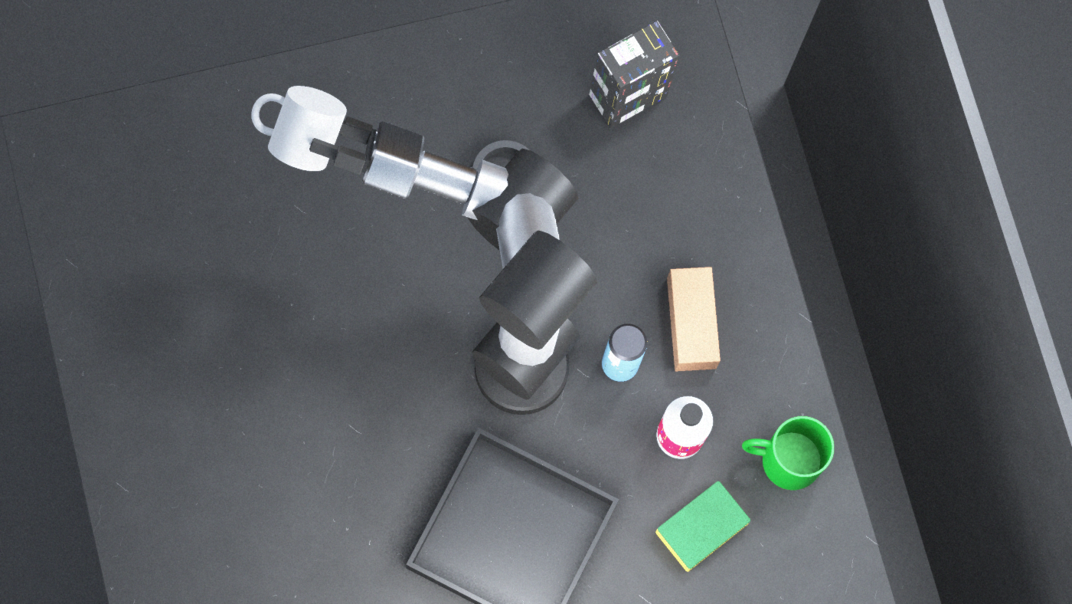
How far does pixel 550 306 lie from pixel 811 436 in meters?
0.609

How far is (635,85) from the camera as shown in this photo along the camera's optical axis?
3.428 m

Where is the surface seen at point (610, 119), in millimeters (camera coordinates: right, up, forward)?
(108, 264, 3536)

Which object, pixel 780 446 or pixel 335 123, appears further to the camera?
pixel 780 446

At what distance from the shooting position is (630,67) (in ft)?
11.163

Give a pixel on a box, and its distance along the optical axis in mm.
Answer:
(633,73), 3400 mm

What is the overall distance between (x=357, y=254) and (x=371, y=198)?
0.287ft

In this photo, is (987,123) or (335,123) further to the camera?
(987,123)

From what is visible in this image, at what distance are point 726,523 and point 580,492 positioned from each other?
0.208 metres

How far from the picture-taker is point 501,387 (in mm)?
3420

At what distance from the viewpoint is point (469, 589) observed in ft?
11.082

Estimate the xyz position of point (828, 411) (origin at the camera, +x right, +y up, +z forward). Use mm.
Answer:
(418, -156, 3472)

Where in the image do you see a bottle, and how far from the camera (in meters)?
[684, 427], 3.326 meters

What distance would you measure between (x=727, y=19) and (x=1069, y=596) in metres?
1.413

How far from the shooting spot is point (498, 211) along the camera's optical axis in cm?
314.3

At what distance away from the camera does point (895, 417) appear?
4182mm

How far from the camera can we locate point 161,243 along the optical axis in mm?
3485

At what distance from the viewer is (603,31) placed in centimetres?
360.1

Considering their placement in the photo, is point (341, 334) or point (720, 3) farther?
point (720, 3)
